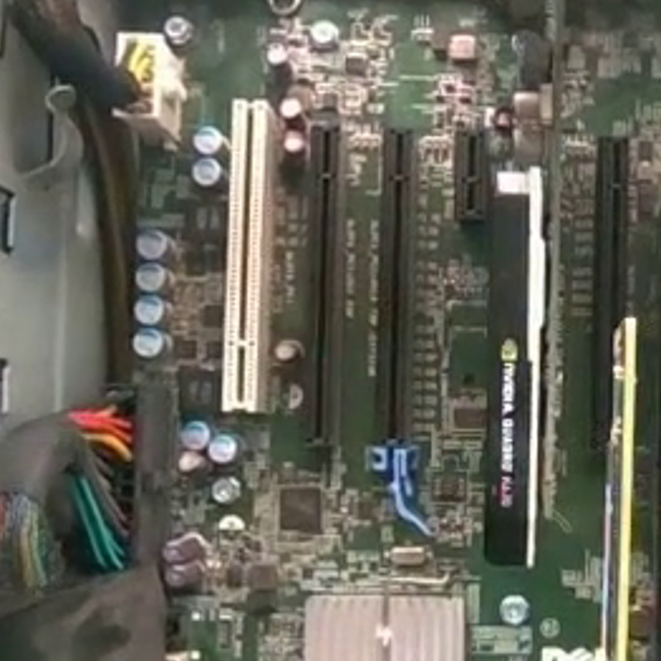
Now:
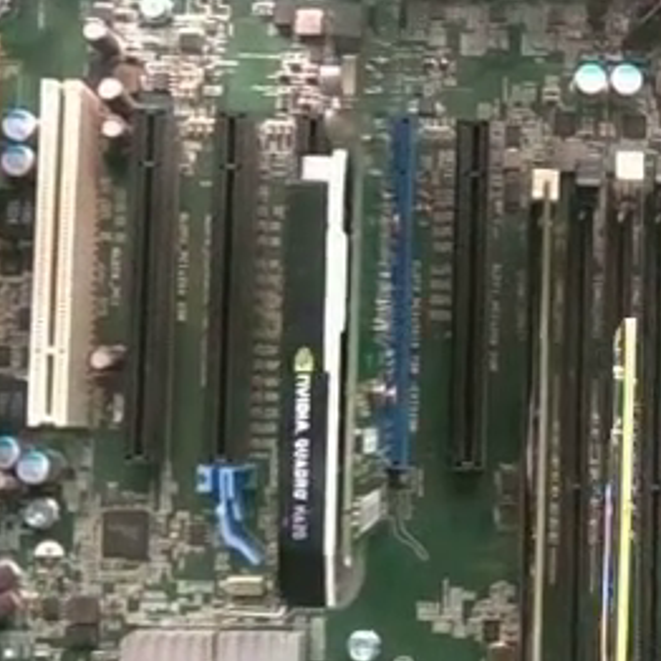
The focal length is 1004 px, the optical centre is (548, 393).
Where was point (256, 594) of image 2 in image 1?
[417, 563]
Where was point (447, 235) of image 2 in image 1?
[588, 241]
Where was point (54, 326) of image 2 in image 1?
[244, 322]
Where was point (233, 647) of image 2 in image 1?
[402, 610]
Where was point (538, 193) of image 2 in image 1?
out of view
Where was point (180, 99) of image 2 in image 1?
[346, 116]
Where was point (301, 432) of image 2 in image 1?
[507, 413]
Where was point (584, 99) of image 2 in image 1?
out of view
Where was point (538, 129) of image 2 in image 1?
out of view
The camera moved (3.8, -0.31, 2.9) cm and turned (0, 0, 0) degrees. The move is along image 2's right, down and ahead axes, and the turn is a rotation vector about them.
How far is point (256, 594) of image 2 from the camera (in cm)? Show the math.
In image 1: (417, 563)
Lens distortion: small
Without the rotation = (417, 563) rotated by (0, 0, 0) degrees = (417, 563)
Parallax in x = 417 - 256 = 161 px
Pixels from centre = 417 - 548 = -131 px
Depth = (focal length × move right - pixels from centre × move ahead) / parallax = (1004 × 3.8 - (-131) × 2.9) / 161 = (3815.2 - (-379.9)) / 161 = 4195.1 / 161 = 26.1 cm
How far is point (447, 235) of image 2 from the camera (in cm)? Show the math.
In image 1: (588, 241)
Lens distortion: small
Without the rotation = (588, 241) rotated by (0, 0, 0) degrees = (588, 241)
Parallax in x = 588 - 447 = 141 px
Pixels from centre = 588 - 548 = 40 px
Depth = (focal length × move right - pixels from centre × move ahead) / parallax = (1004 × 3.8 - 40 × 2.9) / 141 = (3815.2 - 116) / 141 = 3699.2 / 141 = 26.2 cm
